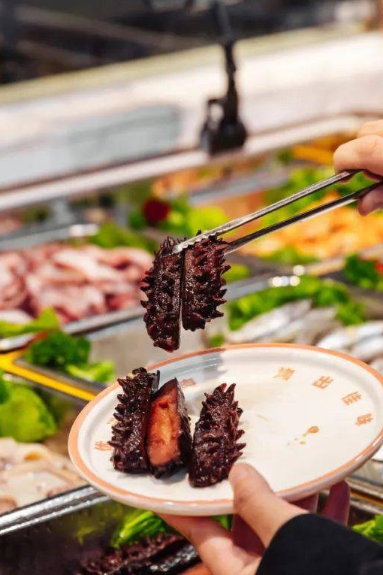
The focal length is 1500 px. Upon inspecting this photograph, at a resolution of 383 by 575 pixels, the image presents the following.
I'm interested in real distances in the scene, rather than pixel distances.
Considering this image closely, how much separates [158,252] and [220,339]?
1.32 metres

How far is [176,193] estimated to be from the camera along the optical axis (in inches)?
161

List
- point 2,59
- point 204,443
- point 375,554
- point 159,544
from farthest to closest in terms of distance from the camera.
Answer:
point 2,59
point 159,544
point 204,443
point 375,554

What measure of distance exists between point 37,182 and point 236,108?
582 millimetres

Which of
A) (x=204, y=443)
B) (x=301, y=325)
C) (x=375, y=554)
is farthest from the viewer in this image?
(x=301, y=325)

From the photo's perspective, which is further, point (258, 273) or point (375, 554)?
point (258, 273)

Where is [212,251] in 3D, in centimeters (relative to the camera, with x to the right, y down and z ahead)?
(3, -5, 198)

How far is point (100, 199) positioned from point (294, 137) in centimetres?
66

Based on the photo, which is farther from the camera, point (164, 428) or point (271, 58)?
point (271, 58)

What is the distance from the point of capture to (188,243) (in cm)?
205

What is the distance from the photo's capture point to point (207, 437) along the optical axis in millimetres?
1835

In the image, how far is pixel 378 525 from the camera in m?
2.28

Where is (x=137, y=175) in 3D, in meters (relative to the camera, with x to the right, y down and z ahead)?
(-0.15, -0.30, 4.06)

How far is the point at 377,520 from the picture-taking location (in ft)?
7.50

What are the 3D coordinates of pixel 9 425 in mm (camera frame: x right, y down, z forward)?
(-349, 263, 2880)

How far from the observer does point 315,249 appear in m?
3.97

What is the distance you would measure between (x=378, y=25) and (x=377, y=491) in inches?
136

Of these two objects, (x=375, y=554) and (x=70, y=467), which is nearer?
(x=375, y=554)

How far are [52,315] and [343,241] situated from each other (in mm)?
1012

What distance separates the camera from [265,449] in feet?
6.20

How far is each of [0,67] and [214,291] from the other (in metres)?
2.96

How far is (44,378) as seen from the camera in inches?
117

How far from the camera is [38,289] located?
139 inches
